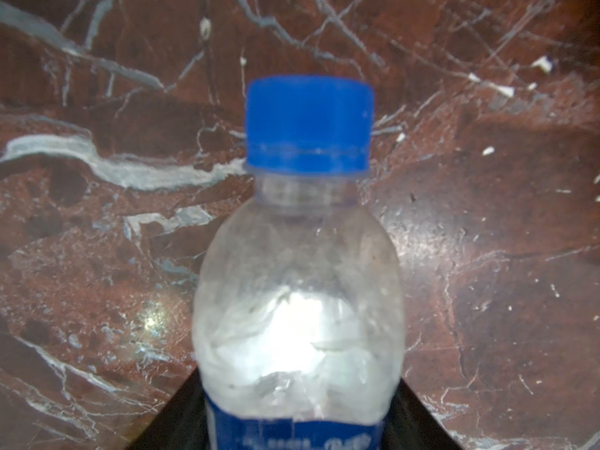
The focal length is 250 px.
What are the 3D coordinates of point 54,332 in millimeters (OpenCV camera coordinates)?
(-122, 50, 123)

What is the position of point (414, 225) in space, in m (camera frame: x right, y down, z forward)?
(0.044, 0.000, 0.100)

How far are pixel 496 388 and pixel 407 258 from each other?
0.098 m

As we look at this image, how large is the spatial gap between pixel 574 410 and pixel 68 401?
0.947 feet

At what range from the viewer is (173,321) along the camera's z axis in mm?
119

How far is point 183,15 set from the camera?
0.072 metres

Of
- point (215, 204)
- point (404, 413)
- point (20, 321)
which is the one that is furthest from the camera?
point (20, 321)

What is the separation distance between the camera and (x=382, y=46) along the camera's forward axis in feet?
0.249

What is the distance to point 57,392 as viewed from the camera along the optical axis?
0.463 feet

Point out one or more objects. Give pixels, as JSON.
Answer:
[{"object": "clear bottle", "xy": [299, 296]}]

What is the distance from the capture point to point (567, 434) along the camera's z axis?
154mm

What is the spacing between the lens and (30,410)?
14.8 centimetres

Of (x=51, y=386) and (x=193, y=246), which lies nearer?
(x=193, y=246)

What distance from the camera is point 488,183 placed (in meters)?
0.093

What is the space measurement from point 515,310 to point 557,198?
5.0 cm

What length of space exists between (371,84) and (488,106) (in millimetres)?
39

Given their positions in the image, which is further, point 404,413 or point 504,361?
point 504,361

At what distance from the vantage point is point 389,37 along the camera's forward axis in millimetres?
75
